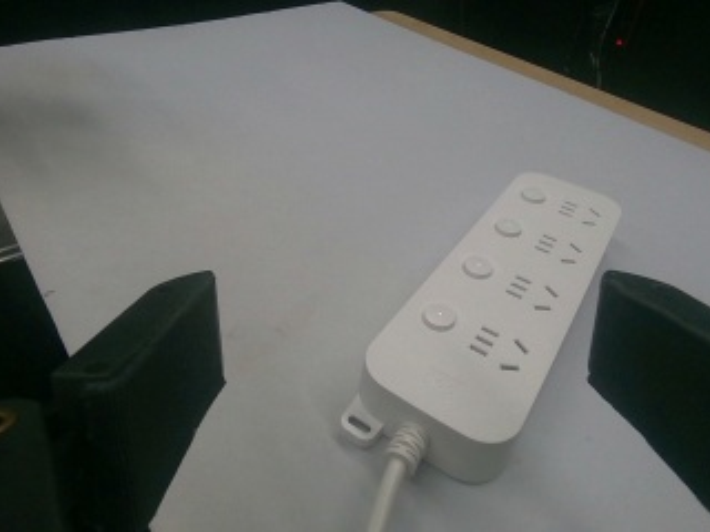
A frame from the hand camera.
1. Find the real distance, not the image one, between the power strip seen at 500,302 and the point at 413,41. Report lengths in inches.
19.7 inches
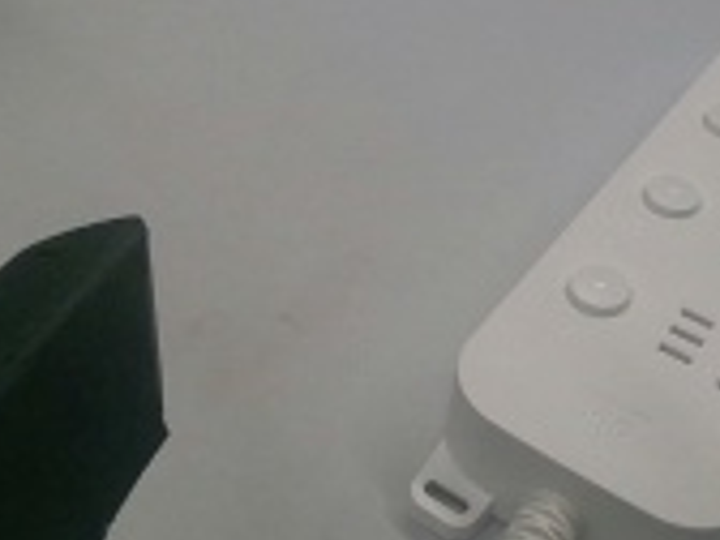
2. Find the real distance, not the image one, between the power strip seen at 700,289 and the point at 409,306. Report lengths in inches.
3.0 inches
